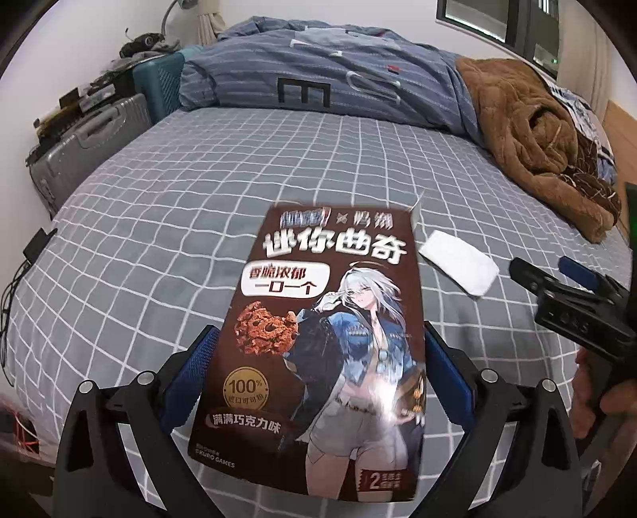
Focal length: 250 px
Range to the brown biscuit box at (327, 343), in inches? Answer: It's 3.6 inches away.
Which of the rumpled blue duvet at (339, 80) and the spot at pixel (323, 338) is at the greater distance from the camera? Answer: the rumpled blue duvet at (339, 80)
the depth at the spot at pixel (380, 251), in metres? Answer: Estimated at 0.118 metres.
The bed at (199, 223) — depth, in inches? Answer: Around 11.1 inches.
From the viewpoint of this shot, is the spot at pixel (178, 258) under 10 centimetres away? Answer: no
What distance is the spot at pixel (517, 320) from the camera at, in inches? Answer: 8.3 inches.
